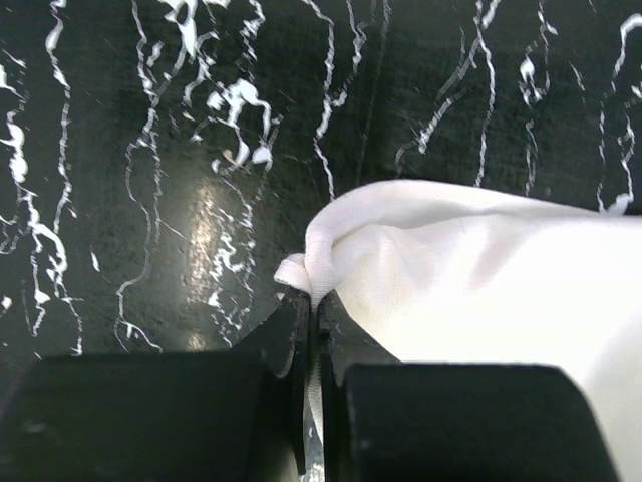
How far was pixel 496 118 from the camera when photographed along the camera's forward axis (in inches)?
7.32

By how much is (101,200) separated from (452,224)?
18.1 cm

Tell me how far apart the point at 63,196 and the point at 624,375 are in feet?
1.02

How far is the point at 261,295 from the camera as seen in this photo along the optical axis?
21.0 cm

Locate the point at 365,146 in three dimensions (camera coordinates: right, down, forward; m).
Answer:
(0.021, -0.048, 0.191)

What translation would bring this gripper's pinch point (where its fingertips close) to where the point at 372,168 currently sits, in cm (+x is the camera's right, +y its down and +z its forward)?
(2.7, -5.7, 4.4)

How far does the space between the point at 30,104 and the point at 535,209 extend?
258 mm

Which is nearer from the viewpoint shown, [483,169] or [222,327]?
[483,169]

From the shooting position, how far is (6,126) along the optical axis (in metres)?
0.20

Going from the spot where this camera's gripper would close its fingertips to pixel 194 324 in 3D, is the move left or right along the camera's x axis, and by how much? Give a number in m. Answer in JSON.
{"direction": "left", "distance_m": 0.069}

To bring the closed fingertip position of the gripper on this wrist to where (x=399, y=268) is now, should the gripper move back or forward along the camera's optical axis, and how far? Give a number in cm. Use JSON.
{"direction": "forward", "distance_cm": 4.5}

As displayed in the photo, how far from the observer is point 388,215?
195mm

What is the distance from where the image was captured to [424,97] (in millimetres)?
186

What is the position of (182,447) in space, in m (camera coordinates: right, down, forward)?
(-0.011, 0.016, 0.030)

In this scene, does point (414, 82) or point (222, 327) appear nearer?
point (414, 82)

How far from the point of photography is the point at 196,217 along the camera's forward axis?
20.2 cm

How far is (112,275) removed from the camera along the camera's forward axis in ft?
0.69

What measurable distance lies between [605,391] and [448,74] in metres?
0.18

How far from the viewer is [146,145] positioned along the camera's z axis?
0.643ft

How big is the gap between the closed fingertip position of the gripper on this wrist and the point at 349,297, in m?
0.05

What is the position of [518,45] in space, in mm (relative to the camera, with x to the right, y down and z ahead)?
(91, -92, 179)

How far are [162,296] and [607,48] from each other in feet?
0.82

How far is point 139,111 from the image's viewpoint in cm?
19.3

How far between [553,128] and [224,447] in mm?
208
